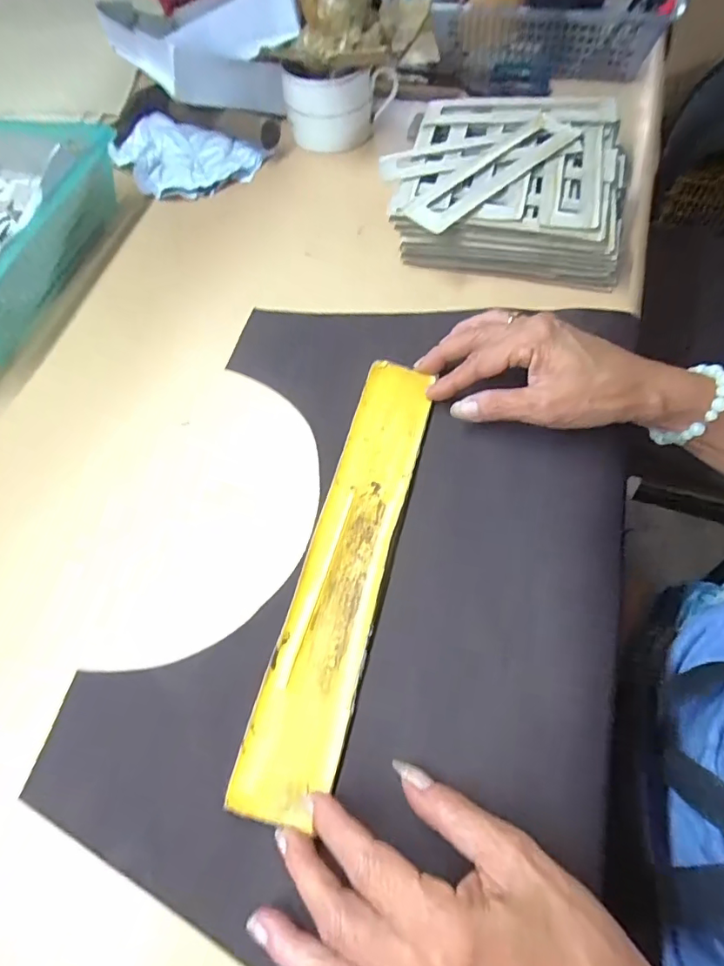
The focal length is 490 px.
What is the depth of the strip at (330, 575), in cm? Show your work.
Opposite edges: (416, 371), (265, 824)
True span ≈ 27.5 cm
Apparent span = √((416 - 265)² + (824 - 371)²) = 478 px
Depth = focal length × true span / apparent span = 490 × 27.5 / 478 = 28.2 cm
